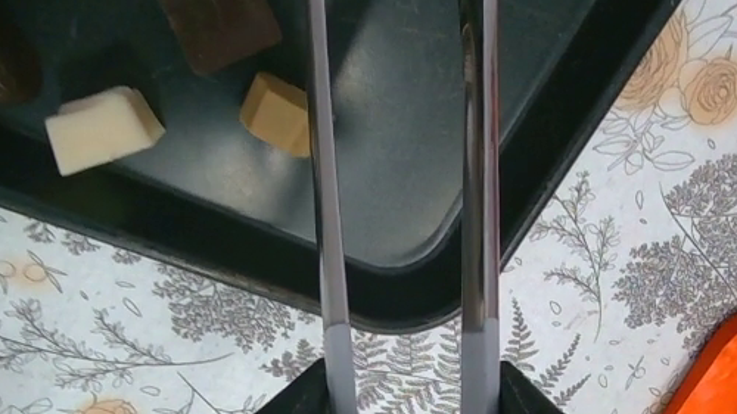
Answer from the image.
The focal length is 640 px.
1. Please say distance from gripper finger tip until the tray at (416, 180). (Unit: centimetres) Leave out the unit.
10.6
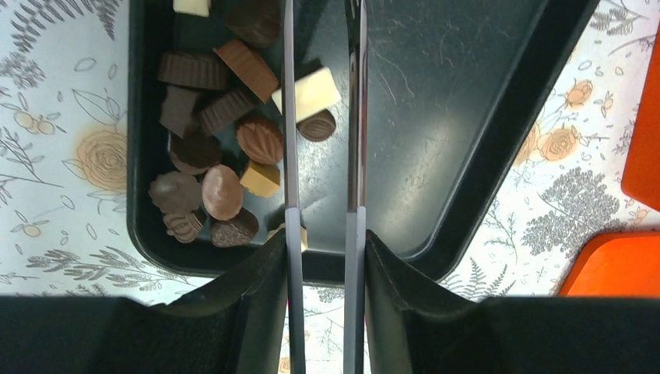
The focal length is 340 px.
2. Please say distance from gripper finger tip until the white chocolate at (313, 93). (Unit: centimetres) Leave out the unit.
8.7
